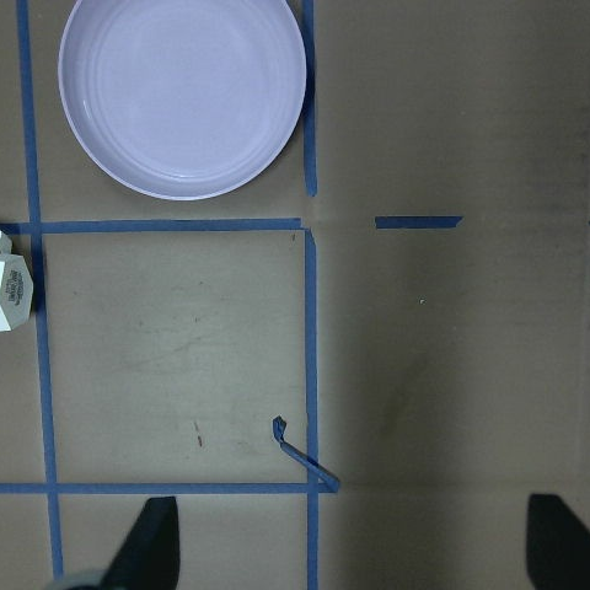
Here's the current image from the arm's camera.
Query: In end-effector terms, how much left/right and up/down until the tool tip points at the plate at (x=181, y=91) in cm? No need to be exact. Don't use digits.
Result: twelve centimetres to the left, nineteen centimetres up
